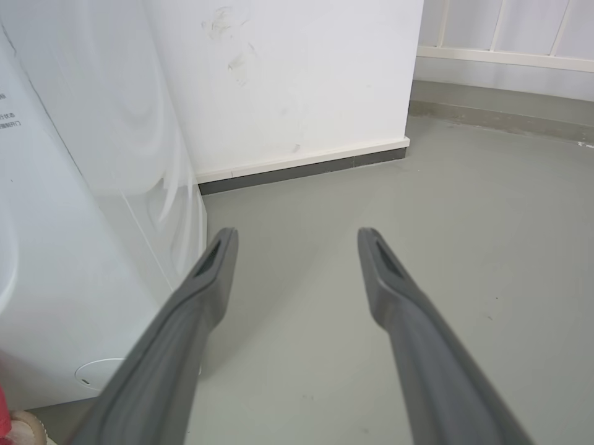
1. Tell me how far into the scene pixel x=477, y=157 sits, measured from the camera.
About 102.9 cm
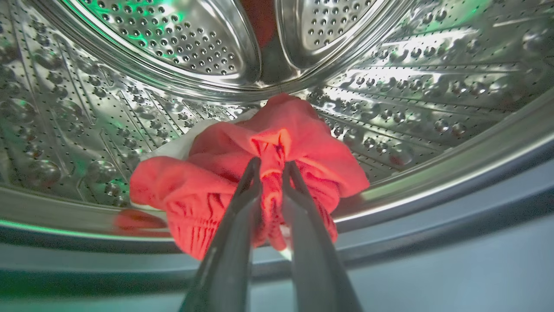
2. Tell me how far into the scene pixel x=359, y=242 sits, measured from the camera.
About 16.0 cm
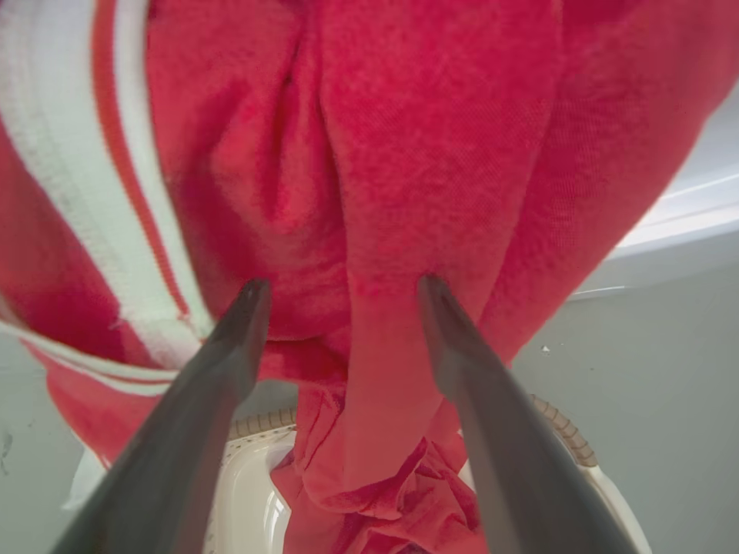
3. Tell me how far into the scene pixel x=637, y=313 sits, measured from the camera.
About 44.7 cm
